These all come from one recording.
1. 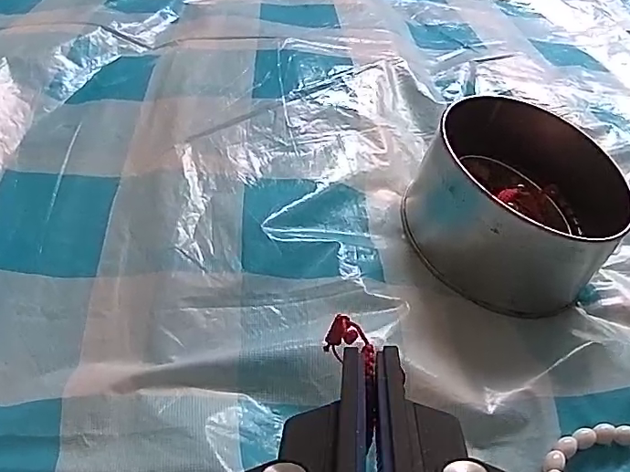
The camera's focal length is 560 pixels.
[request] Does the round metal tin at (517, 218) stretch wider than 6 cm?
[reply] yes
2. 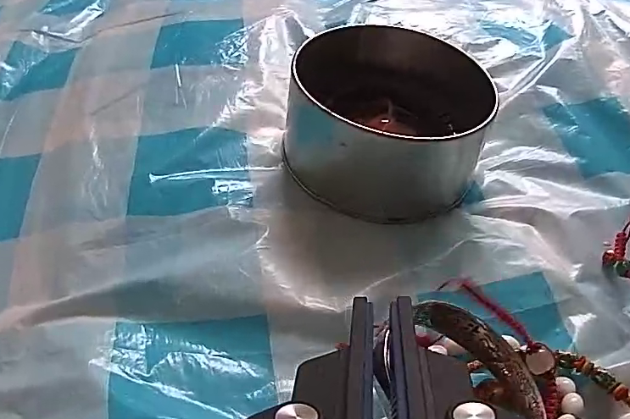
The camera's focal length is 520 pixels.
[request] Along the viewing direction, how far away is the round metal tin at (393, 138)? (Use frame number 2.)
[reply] I'd estimate 20.6 cm.
